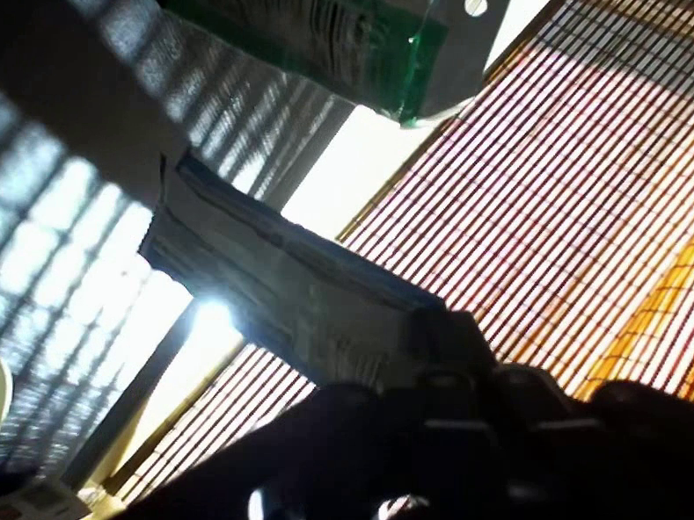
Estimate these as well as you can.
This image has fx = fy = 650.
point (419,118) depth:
34cm.
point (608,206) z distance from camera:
126cm.
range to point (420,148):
132cm.
